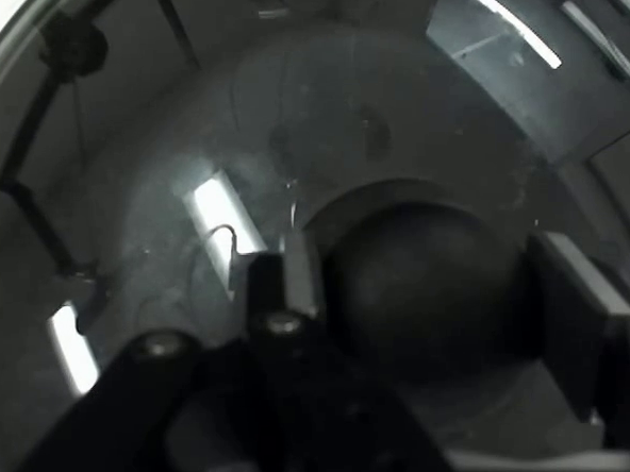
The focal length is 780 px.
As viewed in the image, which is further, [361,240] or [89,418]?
[361,240]

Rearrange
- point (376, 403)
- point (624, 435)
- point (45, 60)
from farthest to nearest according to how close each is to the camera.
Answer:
1. point (45, 60)
2. point (624, 435)
3. point (376, 403)

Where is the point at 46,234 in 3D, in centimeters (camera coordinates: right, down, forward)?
(-6.9, 0.0, 19.9)

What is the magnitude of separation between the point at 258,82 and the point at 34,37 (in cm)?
5.8

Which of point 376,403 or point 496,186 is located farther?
point 496,186

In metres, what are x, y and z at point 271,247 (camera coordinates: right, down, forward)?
(-0.011, 0.003, 0.196)

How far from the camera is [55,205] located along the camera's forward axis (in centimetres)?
19.9

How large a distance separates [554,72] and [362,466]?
0.491ft

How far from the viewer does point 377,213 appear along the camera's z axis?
0.159 metres

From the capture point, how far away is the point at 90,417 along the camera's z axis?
0.335ft

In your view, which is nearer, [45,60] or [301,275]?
[301,275]

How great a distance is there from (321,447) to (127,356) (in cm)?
3.6

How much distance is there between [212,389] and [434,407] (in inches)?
2.05

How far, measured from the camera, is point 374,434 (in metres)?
0.095

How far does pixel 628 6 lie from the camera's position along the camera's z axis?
20.6 centimetres

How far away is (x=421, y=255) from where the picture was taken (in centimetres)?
15.2

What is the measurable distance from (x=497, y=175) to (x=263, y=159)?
0.061m

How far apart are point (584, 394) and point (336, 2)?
0.387 feet

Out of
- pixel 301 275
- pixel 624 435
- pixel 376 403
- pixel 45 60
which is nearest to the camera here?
pixel 376 403

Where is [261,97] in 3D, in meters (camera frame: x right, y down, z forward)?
(-0.014, -0.036, 0.202)

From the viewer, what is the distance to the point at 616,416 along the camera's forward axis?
5.24 inches

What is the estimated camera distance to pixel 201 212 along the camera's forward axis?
198 millimetres

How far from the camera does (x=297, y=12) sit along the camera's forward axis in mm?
205
